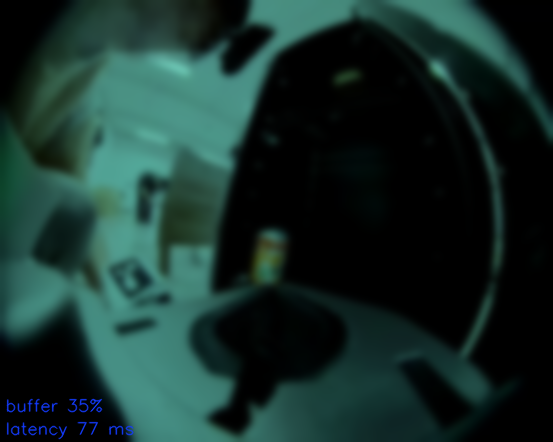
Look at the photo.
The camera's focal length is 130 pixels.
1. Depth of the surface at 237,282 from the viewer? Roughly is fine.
Roughly 25 cm.
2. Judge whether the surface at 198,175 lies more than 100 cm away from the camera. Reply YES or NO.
NO.
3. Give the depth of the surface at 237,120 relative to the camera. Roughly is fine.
Roughly 315 cm.
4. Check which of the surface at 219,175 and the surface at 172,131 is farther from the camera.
The surface at 172,131.
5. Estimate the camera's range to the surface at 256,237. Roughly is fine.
Roughly 29 cm.
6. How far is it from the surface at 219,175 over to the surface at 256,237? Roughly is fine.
Roughly 75 cm.
